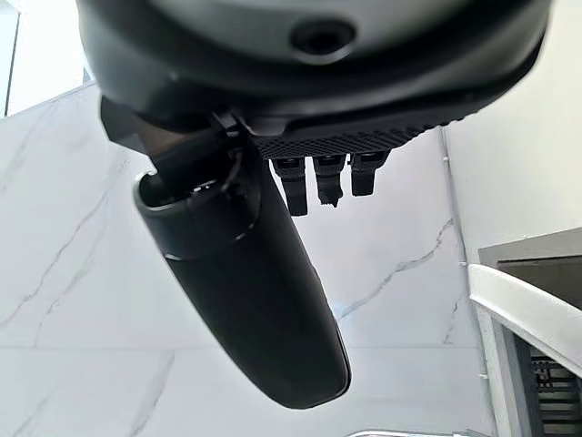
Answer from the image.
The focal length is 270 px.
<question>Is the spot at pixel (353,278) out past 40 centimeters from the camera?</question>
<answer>Yes</answer>
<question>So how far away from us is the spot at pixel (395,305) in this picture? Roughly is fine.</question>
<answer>56 centimeters</answer>
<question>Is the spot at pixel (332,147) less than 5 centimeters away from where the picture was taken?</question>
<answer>No</answer>
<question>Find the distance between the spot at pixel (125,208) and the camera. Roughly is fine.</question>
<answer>78 centimeters</answer>
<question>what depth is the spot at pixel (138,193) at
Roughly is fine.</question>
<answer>6 centimeters</answer>
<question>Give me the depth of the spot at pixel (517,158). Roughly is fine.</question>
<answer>30 centimeters</answer>
